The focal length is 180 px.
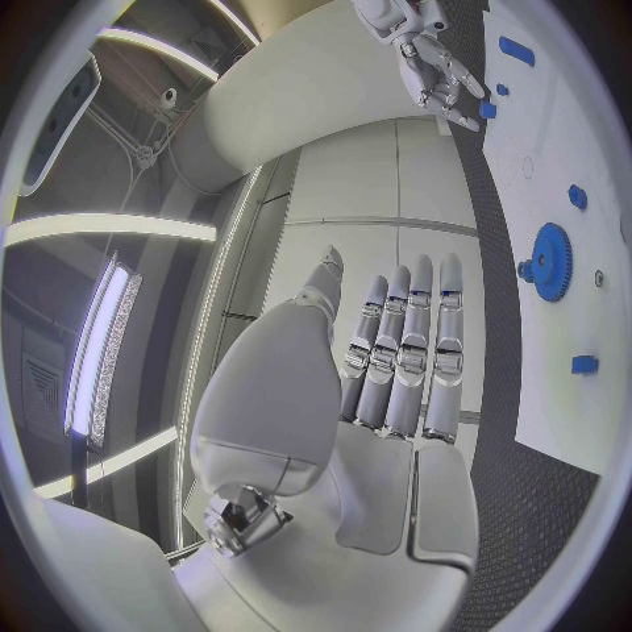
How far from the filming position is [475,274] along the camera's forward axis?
2.442 feet

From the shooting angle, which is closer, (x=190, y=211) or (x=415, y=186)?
(x=415, y=186)

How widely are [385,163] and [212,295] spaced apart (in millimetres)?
1692

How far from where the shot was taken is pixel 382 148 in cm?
109.7

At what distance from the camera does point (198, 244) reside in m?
1.566

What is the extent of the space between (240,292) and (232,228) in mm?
536

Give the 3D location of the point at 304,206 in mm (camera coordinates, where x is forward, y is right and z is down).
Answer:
(1273, -109, -702)

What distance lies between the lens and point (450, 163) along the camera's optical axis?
867mm

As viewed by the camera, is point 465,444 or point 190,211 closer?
point 465,444

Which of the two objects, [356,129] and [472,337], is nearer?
[472,337]

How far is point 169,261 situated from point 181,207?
522 mm

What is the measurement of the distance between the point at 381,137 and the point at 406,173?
0.412 metres

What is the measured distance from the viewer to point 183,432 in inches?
46.34

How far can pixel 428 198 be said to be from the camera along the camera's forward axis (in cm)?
90.5

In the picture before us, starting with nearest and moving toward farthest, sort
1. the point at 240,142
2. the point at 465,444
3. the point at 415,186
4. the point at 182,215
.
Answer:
the point at 465,444, the point at 415,186, the point at 240,142, the point at 182,215

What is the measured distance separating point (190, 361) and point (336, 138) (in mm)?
2012

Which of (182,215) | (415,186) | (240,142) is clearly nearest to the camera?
(415,186)

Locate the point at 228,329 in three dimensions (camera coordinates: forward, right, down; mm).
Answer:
(1649, -900, 80)

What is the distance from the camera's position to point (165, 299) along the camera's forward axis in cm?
130.7

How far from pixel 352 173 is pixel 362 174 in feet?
0.279

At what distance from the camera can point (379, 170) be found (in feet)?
3.520

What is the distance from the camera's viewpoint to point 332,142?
1.303 meters

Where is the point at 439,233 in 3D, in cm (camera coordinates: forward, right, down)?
(85.7, 69.8, -40.1)
